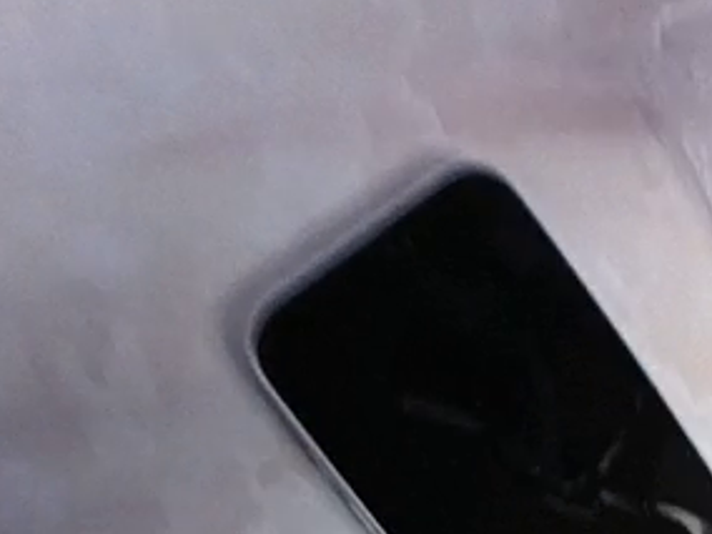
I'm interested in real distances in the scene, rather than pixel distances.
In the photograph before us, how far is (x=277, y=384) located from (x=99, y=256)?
0.154 feet

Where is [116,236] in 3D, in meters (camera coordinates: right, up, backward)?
(-0.051, 0.007, -0.186)

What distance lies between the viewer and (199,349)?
184 mm

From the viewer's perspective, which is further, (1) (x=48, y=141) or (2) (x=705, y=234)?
(2) (x=705, y=234)

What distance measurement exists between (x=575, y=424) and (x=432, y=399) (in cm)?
3.5

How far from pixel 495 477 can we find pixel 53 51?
13.9 cm

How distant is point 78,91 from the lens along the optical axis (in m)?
0.192

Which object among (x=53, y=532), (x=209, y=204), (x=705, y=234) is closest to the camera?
(x=53, y=532)

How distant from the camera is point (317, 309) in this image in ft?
0.628

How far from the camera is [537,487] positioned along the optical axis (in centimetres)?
19.3

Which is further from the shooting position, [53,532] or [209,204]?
[209,204]

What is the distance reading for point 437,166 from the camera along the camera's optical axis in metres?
0.207

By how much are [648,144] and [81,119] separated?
0.141m

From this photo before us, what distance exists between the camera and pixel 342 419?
7.37 inches

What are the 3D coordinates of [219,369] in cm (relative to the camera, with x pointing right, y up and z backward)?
(-2.9, -2.2, -18.4)

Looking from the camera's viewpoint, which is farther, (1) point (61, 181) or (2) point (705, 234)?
(2) point (705, 234)

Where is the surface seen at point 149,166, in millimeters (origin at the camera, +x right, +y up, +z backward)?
(-45, 22, -192)

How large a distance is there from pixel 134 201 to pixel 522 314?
0.299 ft

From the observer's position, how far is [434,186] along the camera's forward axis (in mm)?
205

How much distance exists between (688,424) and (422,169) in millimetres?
90

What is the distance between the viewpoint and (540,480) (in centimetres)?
19.3

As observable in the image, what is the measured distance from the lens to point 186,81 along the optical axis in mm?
198

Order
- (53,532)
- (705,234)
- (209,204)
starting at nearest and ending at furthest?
1. (53,532)
2. (209,204)
3. (705,234)
